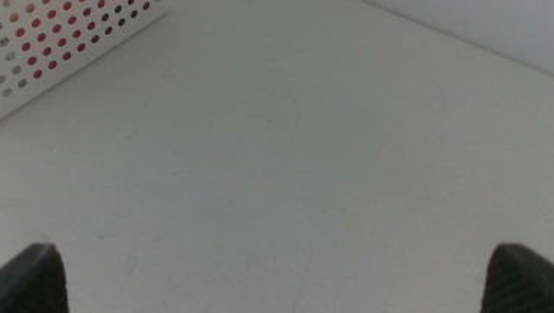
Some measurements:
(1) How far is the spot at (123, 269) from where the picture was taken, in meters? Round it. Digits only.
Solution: 0.48
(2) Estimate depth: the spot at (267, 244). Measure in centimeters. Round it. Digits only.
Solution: 49
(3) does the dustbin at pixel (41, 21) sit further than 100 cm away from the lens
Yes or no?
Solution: No.
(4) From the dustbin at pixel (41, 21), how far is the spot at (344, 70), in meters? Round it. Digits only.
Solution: 0.26
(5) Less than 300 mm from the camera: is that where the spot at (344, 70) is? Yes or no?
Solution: No.
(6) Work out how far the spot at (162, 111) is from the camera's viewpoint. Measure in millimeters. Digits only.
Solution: 577
